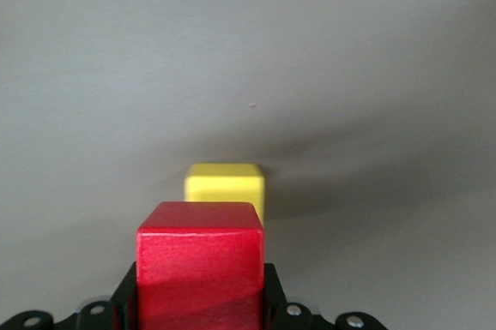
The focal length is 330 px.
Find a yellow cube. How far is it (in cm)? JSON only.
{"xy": [225, 191], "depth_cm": 22.2}
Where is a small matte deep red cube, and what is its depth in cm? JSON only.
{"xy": [200, 285], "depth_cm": 13.3}
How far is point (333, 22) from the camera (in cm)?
25.0
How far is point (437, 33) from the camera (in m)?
0.253
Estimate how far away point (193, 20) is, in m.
0.247
